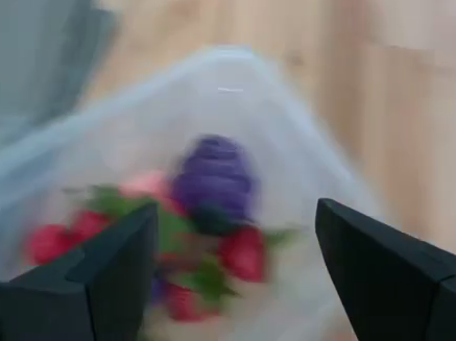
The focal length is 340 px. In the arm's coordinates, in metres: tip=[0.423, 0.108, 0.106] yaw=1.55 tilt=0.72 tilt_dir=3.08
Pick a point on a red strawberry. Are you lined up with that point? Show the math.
Red strawberry: at (241, 251)
Spot straight below the gripper: (219, 244)
Offset right in the image ≈ 0.012 m
Offset up in the image ≈ -0.004 m
Image right, in the arm's axes = (cos(yaw), sin(yaw)) = (cos(1.55), sin(1.55)) = (0.021, 1.000)
Image up, in the arm's axes = (-sin(yaw), cos(yaw)) = (-1.000, 0.021)
Move = offset right × image right + offset up × image up = 0.012 × (0.021, 1.000) + (-0.004) × (-1.000, 0.021) = (0.004, 0.012) m
Goal = tip + move = (0.423, 0.108) + (0.004, 0.012) = (0.427, 0.120) m
Distance to move = √(0.004² + 0.012²) = 0.013 m
Lined up (within 0.02 m)? 0.013 < 0.02, so yes
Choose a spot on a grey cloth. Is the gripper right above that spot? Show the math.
Grey cloth: at (0, 58)
Spot straight below the gripper: (219, 244)
Offset right in the image ≈ -0.147 m
Offset up in the image ≈ 0.123 m
Image right, in the arm's axes = (cos(yaw), sin(yaw)) = (cos(1.55), sin(1.55)) = (0.021, 1.000)
Image up, in the arm's axes = (-sin(yaw), cos(yaw)) = (-1.000, 0.021)
Move = offset right × image right + offset up × image up = -0.147 × (0.021, 1.000) + 0.123 × (-1.000, 0.021) = (-0.126, -0.144) m
Goal = tip + move = (0.423, 0.108) + (-0.126, -0.144) = (0.297, -0.036) m
Distance to move = √((-0.126)² + (-0.144)²) = 0.191 m
Lined up (within 0.02 m)? 0.191 ≥ 0.02, so no
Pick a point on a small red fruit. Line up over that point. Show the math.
Small red fruit: at (91, 222)
Spot straight below the gripper: (219, 244)
Offset right in the image ≈ -0.068 m
Offset up in the image ≈ 0.011 m
Image right, in the arm's axes = (cos(yaw), sin(yaw)) = (cos(1.55), sin(1.55)) = (0.021, 1.000)
Image up, in the arm's axes = (-sin(yaw), cos(yaw)) = (-1.000, 0.021)
Move = offset right × image right + offset up × image up = -0.068 × (0.021, 1.000) + 0.011 × (-1.000, 0.021) = (-0.012, -0.068) m
Goal = tip + move = (0.423, 0.108) + (-0.012, -0.068) = (0.411, 0.040) m
Distance to move = √((-0.012)² + (-0.068)²) = 0.069 m
Already lined up (within 0.02 m)? 0.069 ≥ 0.02, so no
